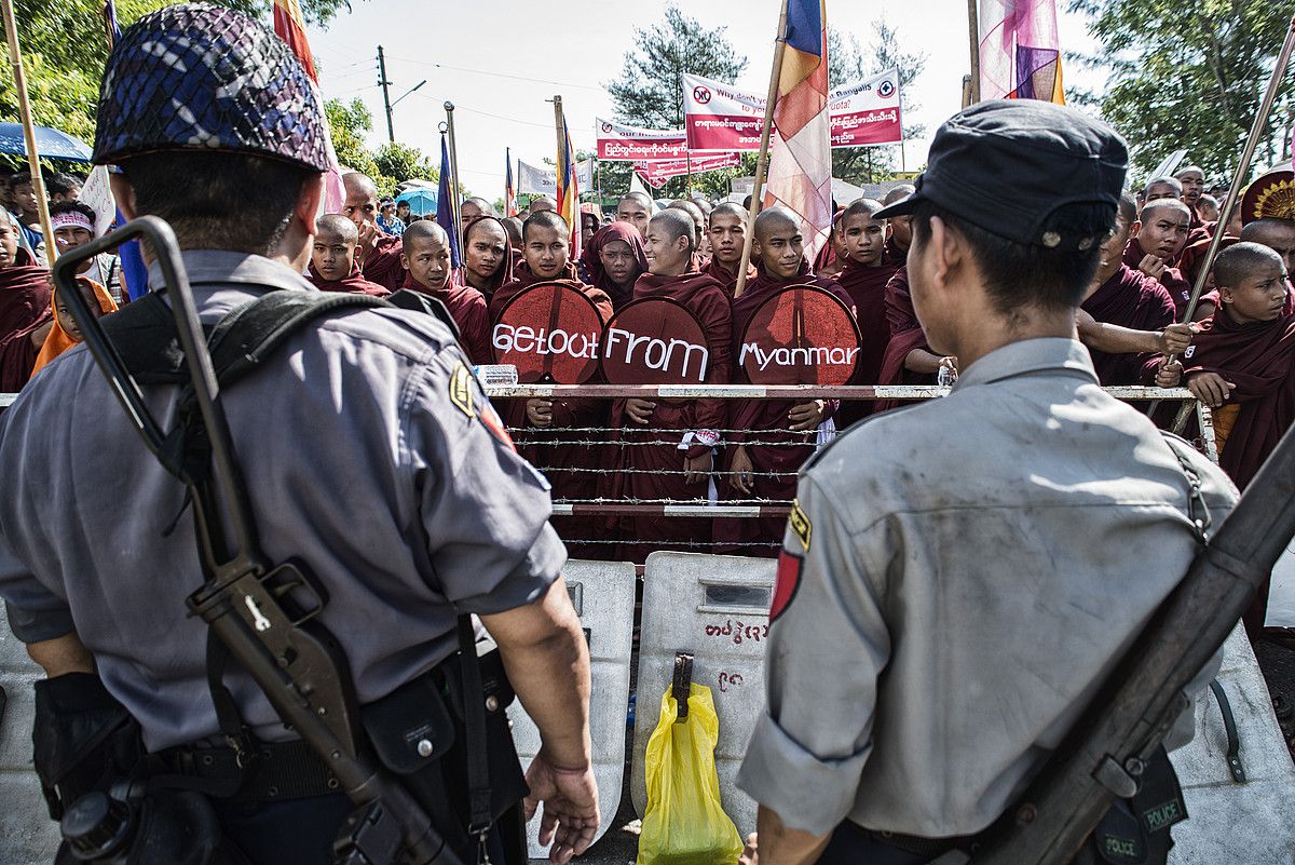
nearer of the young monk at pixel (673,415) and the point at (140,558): point at (140,558)
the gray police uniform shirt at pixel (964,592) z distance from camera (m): 1.240
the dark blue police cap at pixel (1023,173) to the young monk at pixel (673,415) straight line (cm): 174.0
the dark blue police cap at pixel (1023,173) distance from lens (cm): 124.2
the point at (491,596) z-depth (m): 1.312
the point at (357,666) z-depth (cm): 128.0
